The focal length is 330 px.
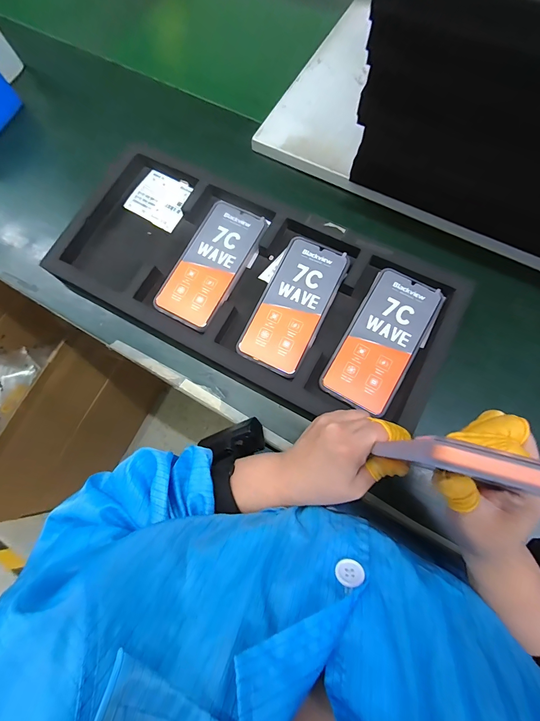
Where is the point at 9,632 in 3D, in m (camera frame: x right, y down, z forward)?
(-0.115, 0.120, 0.144)

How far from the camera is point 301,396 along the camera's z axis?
0.352 meters

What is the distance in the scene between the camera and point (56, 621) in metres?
0.149

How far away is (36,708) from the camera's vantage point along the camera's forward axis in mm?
131

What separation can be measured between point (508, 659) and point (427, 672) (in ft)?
0.177

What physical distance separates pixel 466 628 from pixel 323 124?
56.1 centimetres

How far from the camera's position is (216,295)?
39.7 centimetres

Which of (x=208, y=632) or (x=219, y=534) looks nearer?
(x=208, y=632)

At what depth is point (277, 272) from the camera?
0.396 metres

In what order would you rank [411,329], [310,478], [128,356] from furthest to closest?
[128,356]
[411,329]
[310,478]

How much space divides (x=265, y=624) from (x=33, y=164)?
0.652 metres

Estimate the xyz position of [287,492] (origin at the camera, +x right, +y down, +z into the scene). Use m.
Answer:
(0.015, 0.115, 0.284)

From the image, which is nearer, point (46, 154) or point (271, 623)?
point (271, 623)

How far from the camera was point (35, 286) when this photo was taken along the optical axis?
43.5 cm

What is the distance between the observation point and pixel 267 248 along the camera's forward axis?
1.362ft

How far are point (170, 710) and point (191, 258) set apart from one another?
1.285 feet

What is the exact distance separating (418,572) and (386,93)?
412 millimetres

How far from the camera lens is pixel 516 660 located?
7.59 inches

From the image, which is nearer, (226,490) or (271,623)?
(271,623)

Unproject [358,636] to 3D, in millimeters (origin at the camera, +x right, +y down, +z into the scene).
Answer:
(54, 169, 200)

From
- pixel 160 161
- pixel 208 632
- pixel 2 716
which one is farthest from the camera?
pixel 160 161

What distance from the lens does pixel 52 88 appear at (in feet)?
1.722

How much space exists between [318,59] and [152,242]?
376 mm
